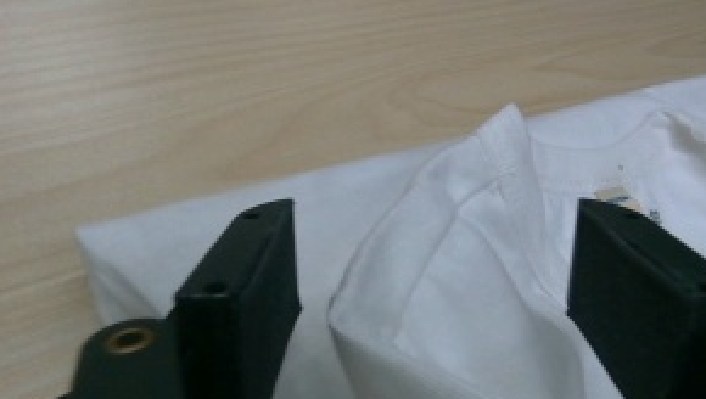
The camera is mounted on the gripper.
The z-distance from the camera to the point at (169,361) is 6.2 centimetres.
The z-distance from the camera to the point at (171,246) is 12.6 centimetres.
The z-distance from the camera to the collar @ (656,169) is 20.5 centimetres.
The z-distance from the camera to the point at (660,190) is 19.8 centimetres.
